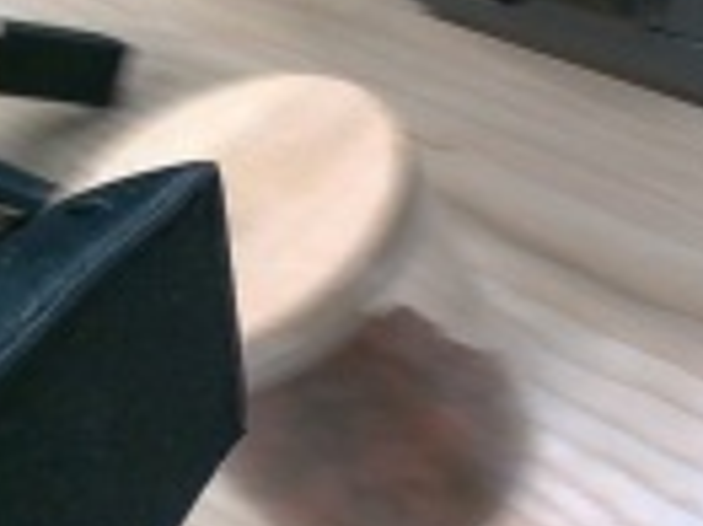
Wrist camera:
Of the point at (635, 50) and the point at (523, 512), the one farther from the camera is the point at (635, 50).
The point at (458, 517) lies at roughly 24.7 centimeters from the camera.
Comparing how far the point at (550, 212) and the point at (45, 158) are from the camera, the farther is the point at (45, 158).
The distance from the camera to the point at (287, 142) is 22.2 centimeters.
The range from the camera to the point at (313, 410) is 20.9 centimeters.
